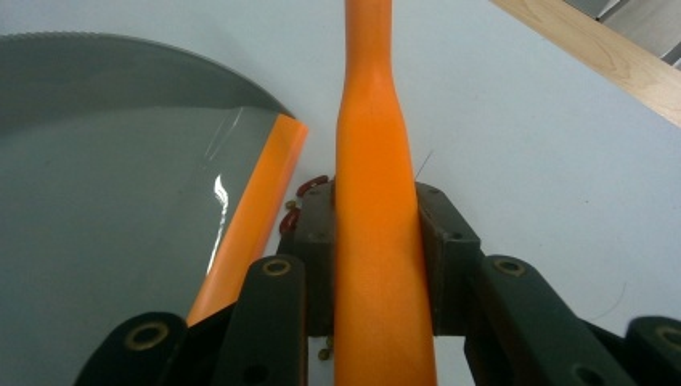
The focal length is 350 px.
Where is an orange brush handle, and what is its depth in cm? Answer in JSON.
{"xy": [384, 332], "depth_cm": 7.4}
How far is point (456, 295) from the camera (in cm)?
7.7
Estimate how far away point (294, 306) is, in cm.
6.0
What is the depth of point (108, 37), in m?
0.160
